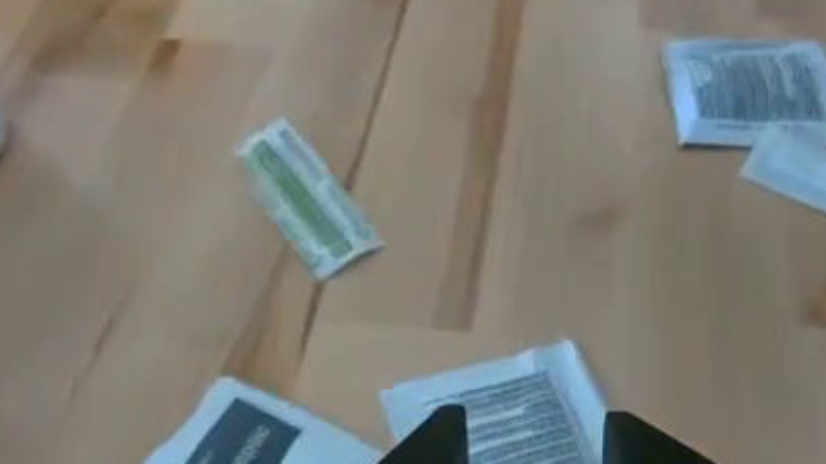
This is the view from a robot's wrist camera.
Putting the green strip and the small white packet at (750,85) in a lunchbox without changing their sideways order in the image, on which side does the green strip end up: left or right?
left
Which side of the small white packet at (750,85), left or right from the camera's view, is nearer to the green strip for a hand to reach in?
left
Scanning upward from the bottom edge of the image, which of the green strip or the small white packet at (750,85) do you hit first?
the green strip
